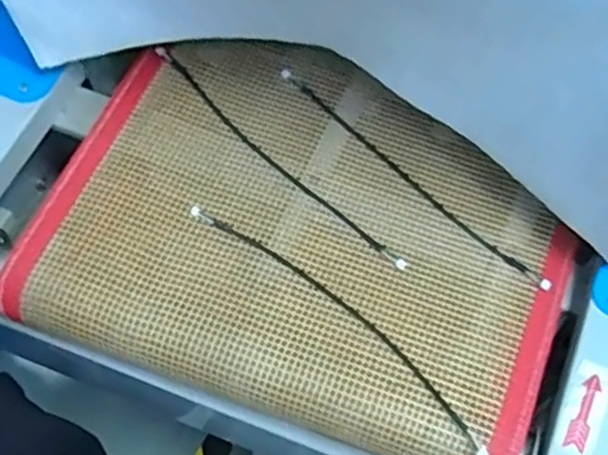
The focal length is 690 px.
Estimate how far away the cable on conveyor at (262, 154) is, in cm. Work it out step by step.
Edge pixels: (156, 50), (401, 271)
Real size: about 26.4 cm
Apparent size = sqrt((401 - 156)^2 + (271 - 50)^2) = 330 px
Distance from the camera = focal length * real size / apparent size = 690 * 26.4 / 330 = 55.2 cm
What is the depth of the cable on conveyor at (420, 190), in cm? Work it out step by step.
Edge pixels: (280, 73), (548, 290)
Real size: about 27.7 cm
Apparent size = sqrt((548 - 280)^2 + (290 - 73)^2) = 345 px
Distance from the camera = focal length * real size / apparent size = 690 * 27.7 / 345 = 55.4 cm
